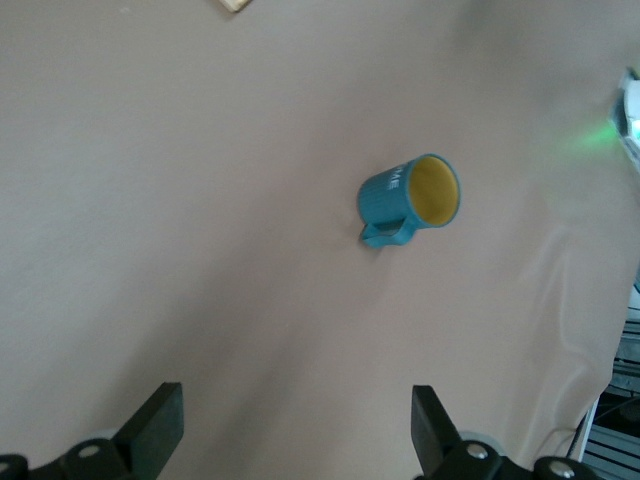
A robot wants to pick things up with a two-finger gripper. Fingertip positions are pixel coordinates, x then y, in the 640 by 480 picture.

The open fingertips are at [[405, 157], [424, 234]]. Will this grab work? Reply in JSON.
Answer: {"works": true}

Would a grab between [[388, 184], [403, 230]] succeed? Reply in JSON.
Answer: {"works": false, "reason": "too_narrow"}

